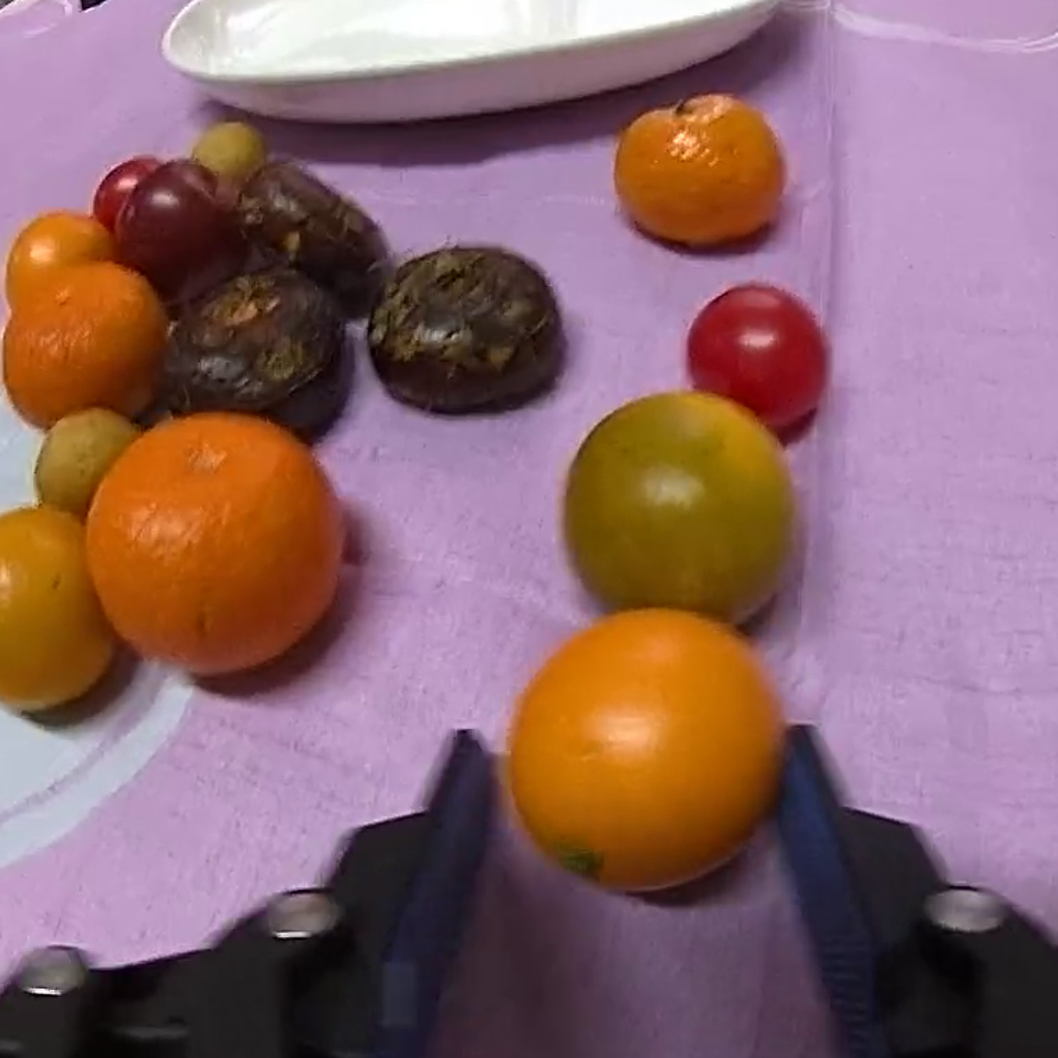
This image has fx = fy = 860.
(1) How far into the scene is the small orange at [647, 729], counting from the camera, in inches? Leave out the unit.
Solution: 3.9
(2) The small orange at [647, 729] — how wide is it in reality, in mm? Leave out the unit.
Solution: 34
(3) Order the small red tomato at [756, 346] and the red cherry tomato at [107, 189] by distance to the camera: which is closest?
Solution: small red tomato
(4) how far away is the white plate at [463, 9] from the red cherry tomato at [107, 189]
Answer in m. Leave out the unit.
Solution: 0.182
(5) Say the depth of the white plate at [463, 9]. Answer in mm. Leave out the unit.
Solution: 309
